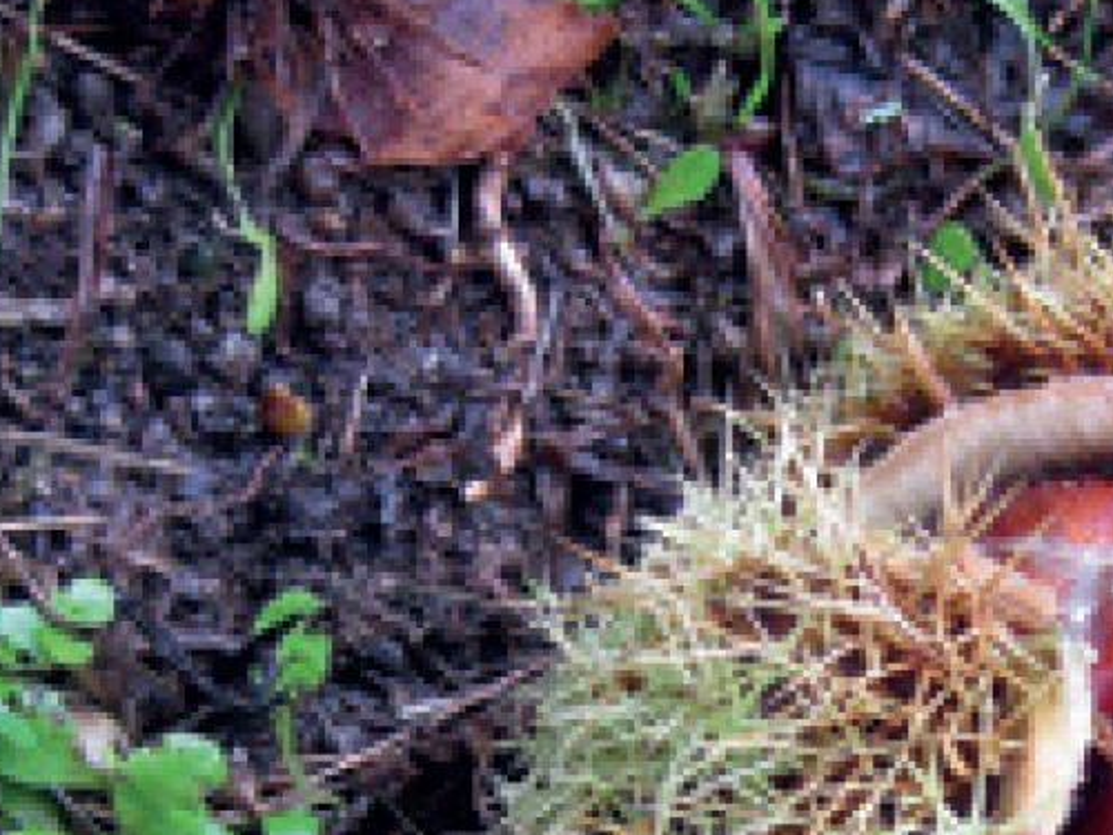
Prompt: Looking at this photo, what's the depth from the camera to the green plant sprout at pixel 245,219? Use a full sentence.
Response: The camera is separated from the green plant sprout at pixel 245,219 by 23.0 cm.

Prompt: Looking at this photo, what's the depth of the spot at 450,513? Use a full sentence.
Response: The camera is separated from the spot at 450,513 by 23.8 cm.

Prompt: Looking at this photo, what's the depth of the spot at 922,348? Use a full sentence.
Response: The camera is separated from the spot at 922,348 by 21.6 cm.

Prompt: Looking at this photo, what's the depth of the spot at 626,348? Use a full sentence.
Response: The camera is separated from the spot at 626,348 by 24.5 cm.

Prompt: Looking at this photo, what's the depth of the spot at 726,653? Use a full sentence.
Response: The camera is separated from the spot at 726,653 by 19.1 cm.

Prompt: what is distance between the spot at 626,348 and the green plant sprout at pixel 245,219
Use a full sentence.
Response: distance from the spot at 626,348 to the green plant sprout at pixel 245,219 is roughly 3.1 cm

